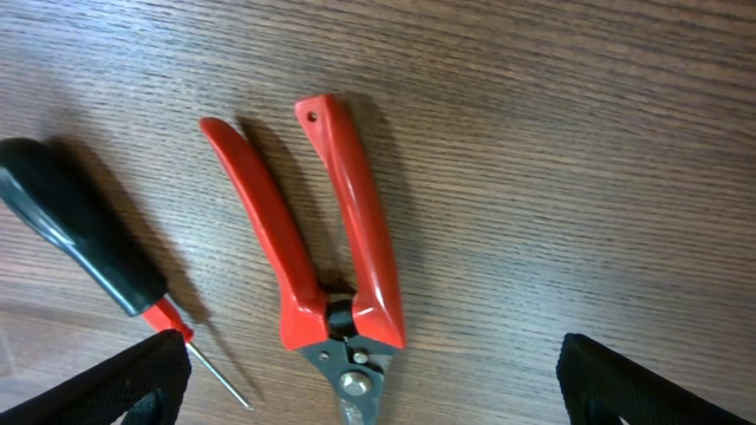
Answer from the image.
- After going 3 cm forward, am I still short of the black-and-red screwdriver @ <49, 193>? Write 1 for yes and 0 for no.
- 1
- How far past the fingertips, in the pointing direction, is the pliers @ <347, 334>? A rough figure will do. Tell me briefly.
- 5 cm in the pointing direction.
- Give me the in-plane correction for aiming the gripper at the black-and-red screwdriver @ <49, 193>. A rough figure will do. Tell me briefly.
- Jog 11 cm to the left and 2 cm up.
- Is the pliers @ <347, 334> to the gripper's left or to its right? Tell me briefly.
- Going by the photo, left.
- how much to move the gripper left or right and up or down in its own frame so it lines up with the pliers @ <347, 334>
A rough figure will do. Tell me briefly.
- Shift 1 cm to the left and 4 cm down.
